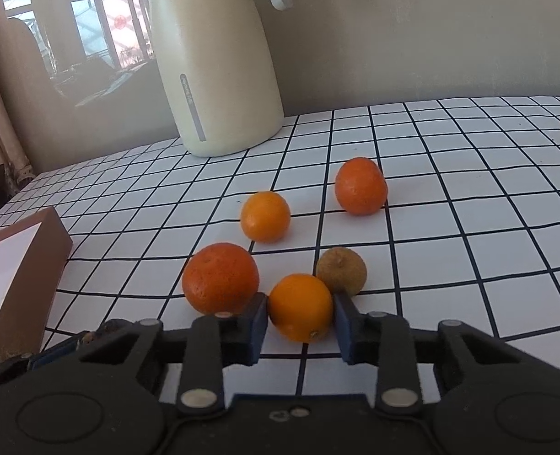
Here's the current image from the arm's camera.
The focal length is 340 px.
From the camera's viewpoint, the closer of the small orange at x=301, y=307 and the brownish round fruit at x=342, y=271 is the small orange.
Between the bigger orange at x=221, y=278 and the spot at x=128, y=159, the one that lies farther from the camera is the spot at x=128, y=159.
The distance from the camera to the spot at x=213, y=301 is 16.8 centimetres.
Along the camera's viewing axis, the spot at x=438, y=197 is 22.6 centimetres out.
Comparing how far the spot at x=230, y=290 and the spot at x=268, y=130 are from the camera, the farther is the spot at x=268, y=130.
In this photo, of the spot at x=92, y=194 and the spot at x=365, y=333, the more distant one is the spot at x=92, y=194.
